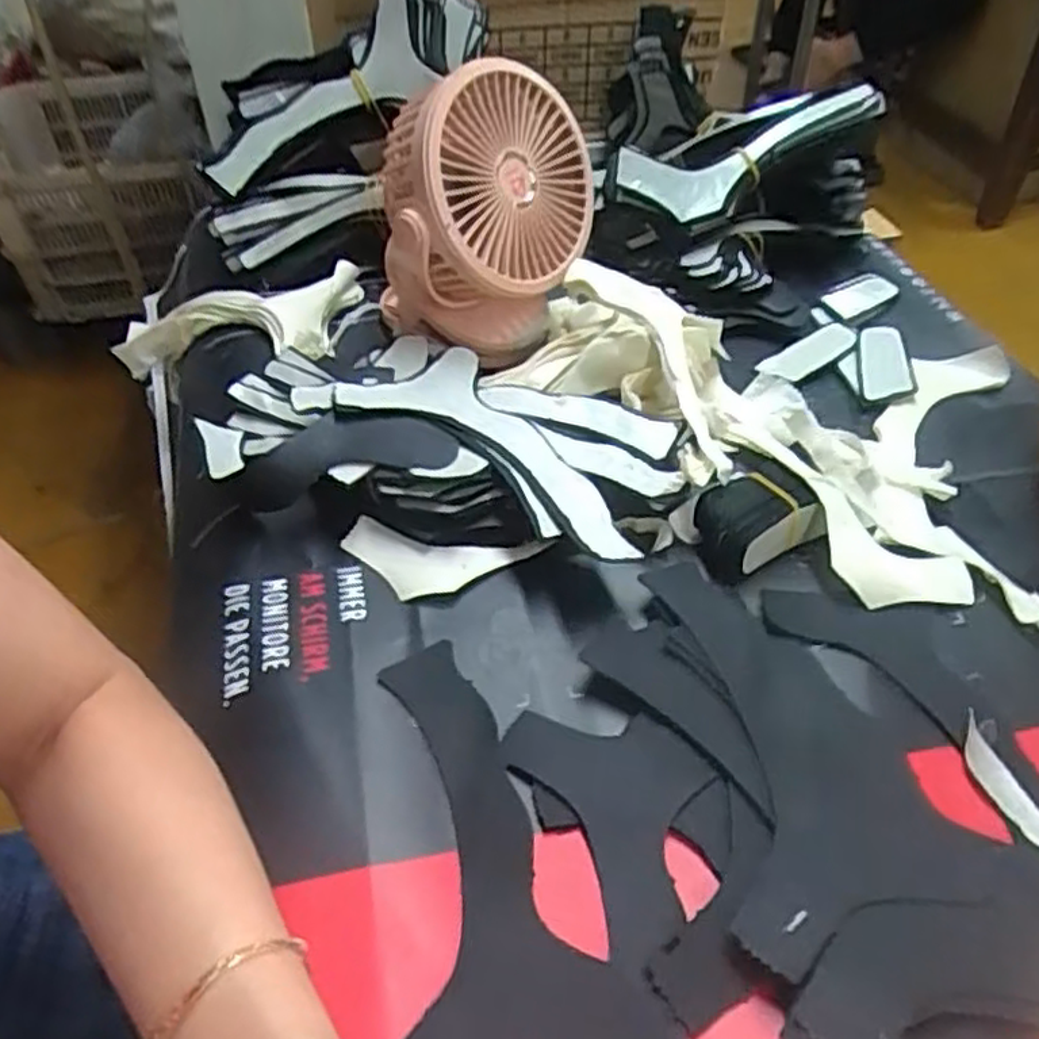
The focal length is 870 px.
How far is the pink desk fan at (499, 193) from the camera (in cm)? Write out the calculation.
Endpoints: (487, 56), (487, 366)
Physical span: about 19.3 cm
Span in the image = 366 - 56 = 310 px
Distance from the camera = focal length * physical span / span in the image = 870 * 19.3 / 310 = 54.2 cm
